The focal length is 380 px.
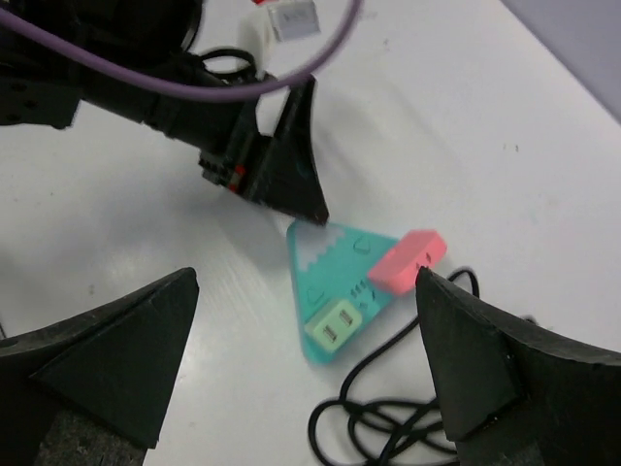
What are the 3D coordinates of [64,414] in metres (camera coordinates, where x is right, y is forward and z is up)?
(-0.050, 0.074, -0.036)

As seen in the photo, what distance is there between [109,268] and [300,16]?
0.300m

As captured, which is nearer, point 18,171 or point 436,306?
point 436,306

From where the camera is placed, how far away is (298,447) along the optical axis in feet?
1.134

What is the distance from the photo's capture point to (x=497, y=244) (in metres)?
0.411

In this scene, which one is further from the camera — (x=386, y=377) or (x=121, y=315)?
(x=386, y=377)

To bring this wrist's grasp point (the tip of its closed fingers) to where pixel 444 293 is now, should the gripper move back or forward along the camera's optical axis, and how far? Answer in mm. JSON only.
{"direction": "back", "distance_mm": 34}

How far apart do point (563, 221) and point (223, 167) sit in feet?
1.224

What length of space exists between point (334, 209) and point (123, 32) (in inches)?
9.96

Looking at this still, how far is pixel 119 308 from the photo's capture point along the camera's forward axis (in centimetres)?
10.2

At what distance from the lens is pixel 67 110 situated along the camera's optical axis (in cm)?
22.7

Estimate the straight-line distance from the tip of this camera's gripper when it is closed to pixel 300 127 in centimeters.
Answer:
16.4

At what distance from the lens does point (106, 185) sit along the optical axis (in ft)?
1.351

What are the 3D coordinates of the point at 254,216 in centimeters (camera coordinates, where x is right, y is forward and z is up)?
(-6.8, 40.9, 1.5)

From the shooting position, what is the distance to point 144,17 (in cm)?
21.5

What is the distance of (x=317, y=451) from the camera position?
1.123 feet

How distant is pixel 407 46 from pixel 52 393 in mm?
522

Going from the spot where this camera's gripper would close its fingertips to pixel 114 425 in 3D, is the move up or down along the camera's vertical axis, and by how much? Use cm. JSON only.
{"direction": "down", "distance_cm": 2.9}

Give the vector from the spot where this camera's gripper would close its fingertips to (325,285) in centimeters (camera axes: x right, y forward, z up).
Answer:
(1.2, 20.1, -3.2)

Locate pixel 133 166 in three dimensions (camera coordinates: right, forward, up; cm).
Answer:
(-20.5, 42.0, 7.1)

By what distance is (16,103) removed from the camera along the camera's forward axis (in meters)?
0.208

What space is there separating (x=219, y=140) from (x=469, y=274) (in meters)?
0.281

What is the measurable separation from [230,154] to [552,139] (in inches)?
15.39

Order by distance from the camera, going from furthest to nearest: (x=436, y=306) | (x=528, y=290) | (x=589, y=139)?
(x=589, y=139) → (x=528, y=290) → (x=436, y=306)

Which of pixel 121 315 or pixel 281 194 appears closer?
pixel 121 315

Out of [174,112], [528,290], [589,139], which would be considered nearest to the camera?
[174,112]

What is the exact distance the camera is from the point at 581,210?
429 mm
